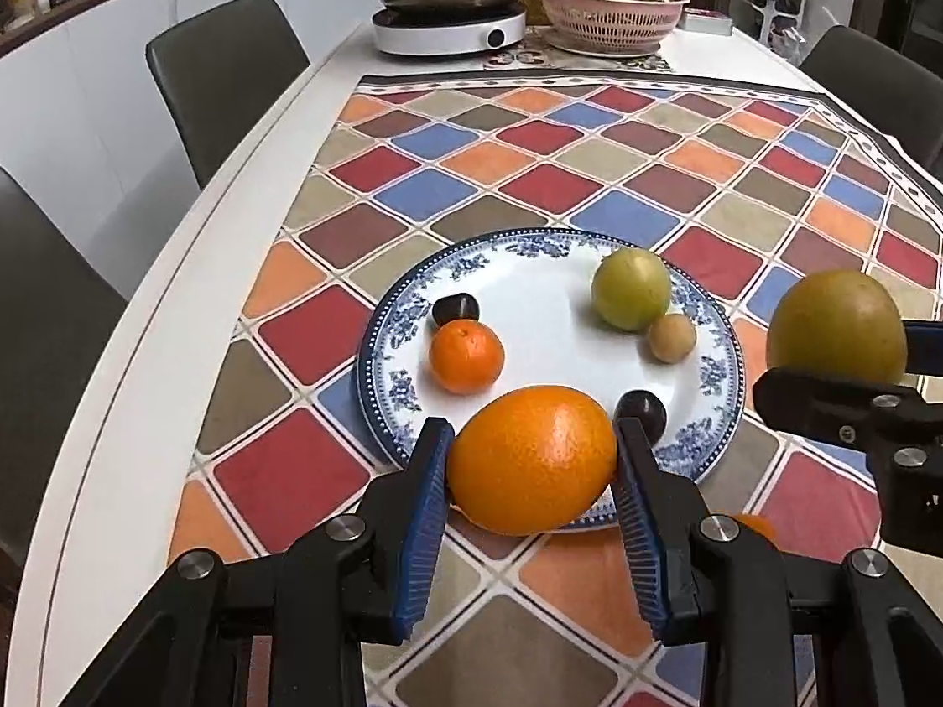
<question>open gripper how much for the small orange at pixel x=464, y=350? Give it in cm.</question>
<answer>Around 3.8 centimeters, I'd say.</answer>
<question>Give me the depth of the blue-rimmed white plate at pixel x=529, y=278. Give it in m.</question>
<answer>Close to 0.346 meters.</answer>
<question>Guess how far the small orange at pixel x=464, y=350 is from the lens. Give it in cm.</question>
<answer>Close to 26.3 centimeters.</answer>
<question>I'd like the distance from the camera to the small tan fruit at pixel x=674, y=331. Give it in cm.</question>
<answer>28.8 centimeters.</answer>
